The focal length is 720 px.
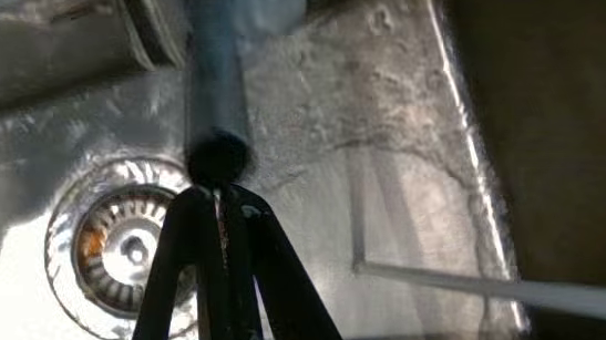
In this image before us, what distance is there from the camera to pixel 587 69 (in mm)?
420

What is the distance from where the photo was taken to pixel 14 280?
402mm

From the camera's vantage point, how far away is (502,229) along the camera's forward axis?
20.09 inches

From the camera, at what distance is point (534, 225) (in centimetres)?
48.9

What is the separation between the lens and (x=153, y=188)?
0.43 metres

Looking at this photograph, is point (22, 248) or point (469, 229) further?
point (469, 229)

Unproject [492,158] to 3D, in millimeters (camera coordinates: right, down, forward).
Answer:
(119, -6, 503)

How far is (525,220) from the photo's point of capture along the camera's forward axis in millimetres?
495

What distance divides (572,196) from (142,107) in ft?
0.84

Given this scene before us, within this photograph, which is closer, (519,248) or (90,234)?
(90,234)

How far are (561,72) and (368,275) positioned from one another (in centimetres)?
16.2

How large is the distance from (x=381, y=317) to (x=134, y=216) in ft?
0.58

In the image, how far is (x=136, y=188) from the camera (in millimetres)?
426

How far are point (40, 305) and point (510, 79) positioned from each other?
0.31 m

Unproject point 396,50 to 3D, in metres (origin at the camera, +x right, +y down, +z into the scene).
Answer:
(0.055, -0.075, 0.487)

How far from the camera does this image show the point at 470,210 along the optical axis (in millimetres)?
507

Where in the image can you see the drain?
(120, 248)

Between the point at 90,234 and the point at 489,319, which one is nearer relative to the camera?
the point at 90,234
